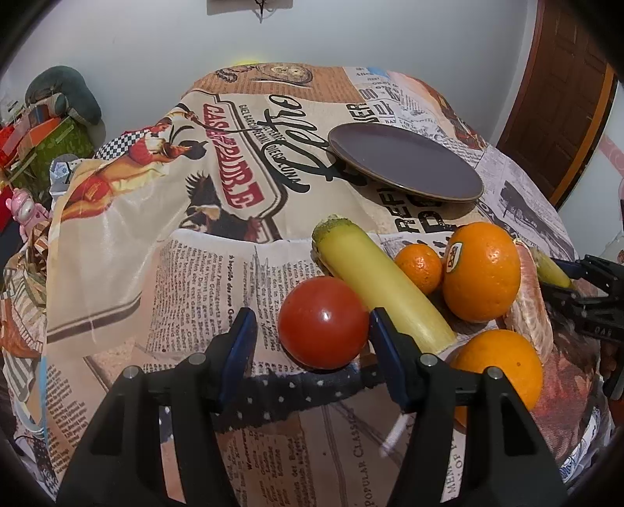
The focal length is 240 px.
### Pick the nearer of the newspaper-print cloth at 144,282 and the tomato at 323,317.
Comparing how far the newspaper-print cloth at 144,282 and the tomato at 323,317 are from the camera, the nearer is the tomato.

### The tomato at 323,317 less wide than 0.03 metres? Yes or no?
no

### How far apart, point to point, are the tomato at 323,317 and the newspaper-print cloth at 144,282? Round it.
The estimated distance from the newspaper-print cloth at 144,282 to the tomato at 323,317 is 15 centimetres.

